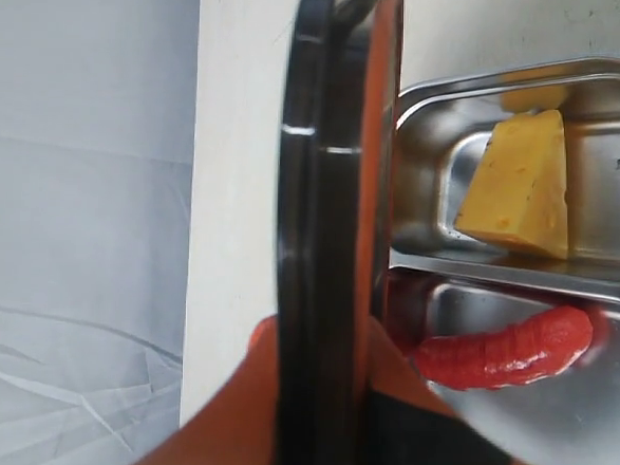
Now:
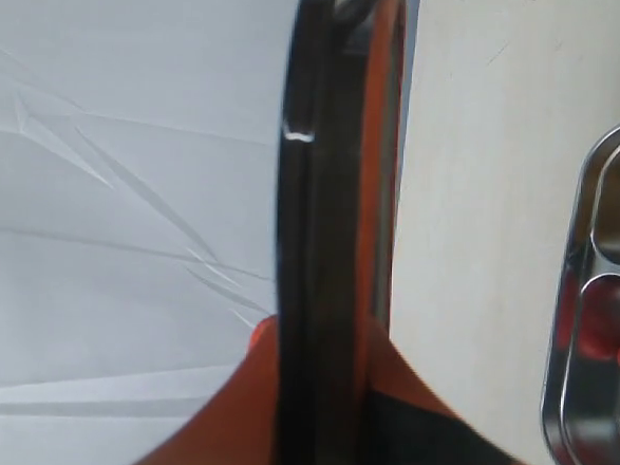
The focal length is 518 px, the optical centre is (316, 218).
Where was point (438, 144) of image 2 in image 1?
[230, 135]
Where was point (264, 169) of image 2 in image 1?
[11, 169]
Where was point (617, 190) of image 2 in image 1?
[401, 171]
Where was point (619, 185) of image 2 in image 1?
[403, 165]
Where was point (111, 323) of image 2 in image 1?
out of view
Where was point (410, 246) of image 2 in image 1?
[206, 254]
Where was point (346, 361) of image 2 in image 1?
on the gripper
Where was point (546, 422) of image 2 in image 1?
hidden
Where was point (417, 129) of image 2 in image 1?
[208, 119]
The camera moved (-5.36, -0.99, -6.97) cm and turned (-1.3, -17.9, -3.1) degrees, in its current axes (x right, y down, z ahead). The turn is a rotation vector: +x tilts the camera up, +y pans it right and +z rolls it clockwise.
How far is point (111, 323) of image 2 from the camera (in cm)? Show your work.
Match in image 1: out of view, so can't triangulate
Depth ~ 53.7 cm
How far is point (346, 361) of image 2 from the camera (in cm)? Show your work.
Match in image 1: it moves with the camera, so can't triangulate
Depth ~ 8.0 cm
